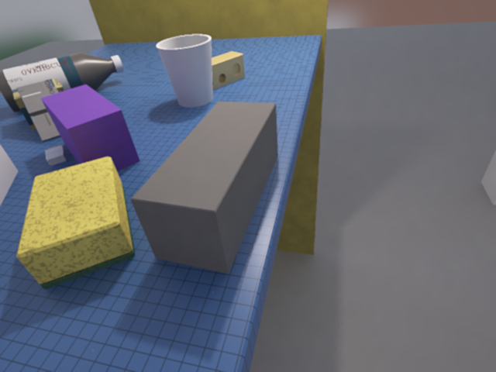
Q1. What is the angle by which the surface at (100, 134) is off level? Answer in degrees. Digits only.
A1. 90

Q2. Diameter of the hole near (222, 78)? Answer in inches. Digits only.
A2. 0.6

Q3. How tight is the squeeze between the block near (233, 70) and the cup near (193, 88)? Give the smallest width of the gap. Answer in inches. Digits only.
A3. 0.5

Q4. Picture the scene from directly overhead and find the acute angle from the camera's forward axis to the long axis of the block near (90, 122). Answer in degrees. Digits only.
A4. 36

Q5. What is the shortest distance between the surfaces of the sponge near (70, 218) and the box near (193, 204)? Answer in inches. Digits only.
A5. 0.7

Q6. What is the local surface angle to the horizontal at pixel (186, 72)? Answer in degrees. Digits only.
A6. 82

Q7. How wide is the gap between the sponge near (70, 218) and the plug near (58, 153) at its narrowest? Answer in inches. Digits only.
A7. 3.6

